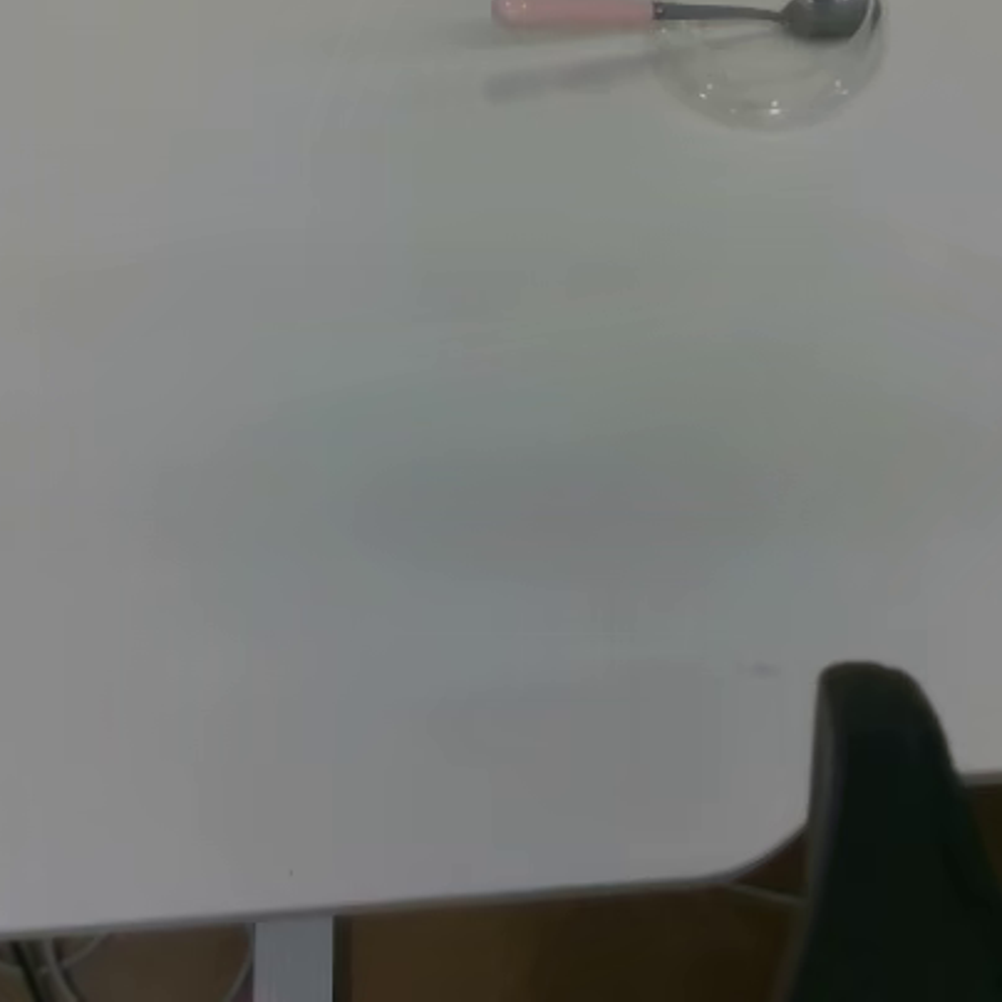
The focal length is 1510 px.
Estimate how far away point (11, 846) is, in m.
0.454
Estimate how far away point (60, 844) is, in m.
0.454
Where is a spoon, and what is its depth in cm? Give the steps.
Pixel: (832, 11)
Edge pixels: (497, 19), (869, 11)
Apparent size = √((869 − 497)² + (19 − 11)²) = 372 px
True size ≈ 13.8 cm
Distance from the camera = focal length × true size / apparent size = 1510 × 13.8 / 372 = 56.0 cm
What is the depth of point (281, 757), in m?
0.463
